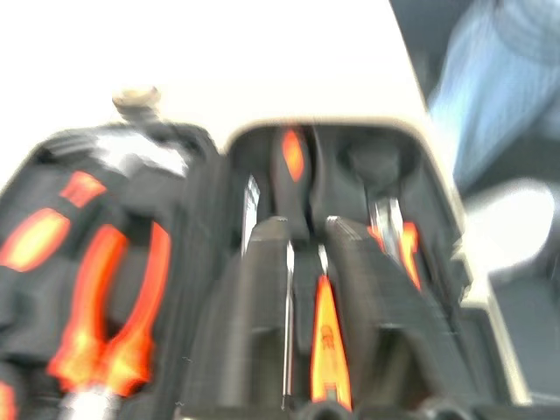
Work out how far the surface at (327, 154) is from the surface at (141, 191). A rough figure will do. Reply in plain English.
~124 millimetres
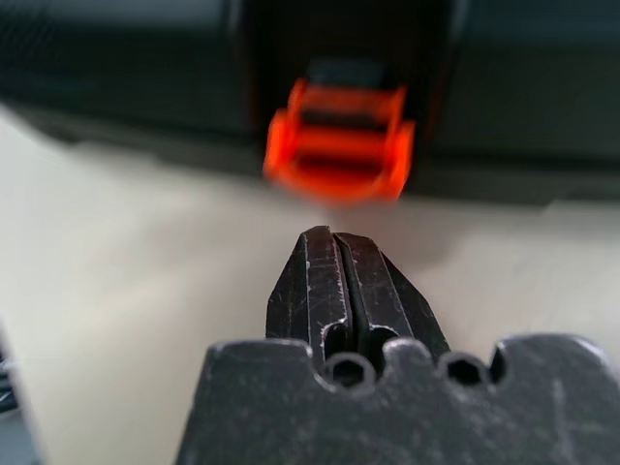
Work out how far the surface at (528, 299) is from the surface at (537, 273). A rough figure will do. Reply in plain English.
~7 millimetres
